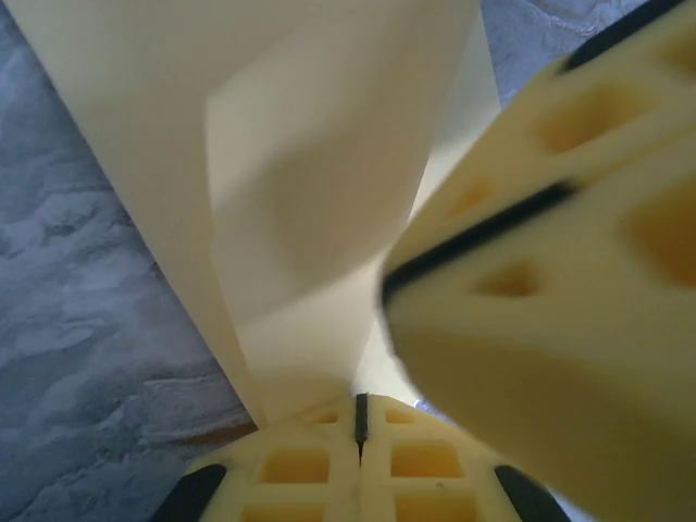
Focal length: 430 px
<question>At what distance from the camera does point (293,356) appear, in centimeters? Leave out the unit.</question>
<answer>8.1</answer>
<question>depth from camera for point (442,102)
Report lengths in centimeters. Leave out the unit.</question>
<answer>10.1</answer>
<question>Point (450,385) is how far from the camera, in centimeters? Leave out the unit.</question>
<answer>4.4</answer>
<question>Estimate how far from the lens point (320,108) is. Report lengths in centimeters. Leave out the unit.</question>
<answer>7.9</answer>
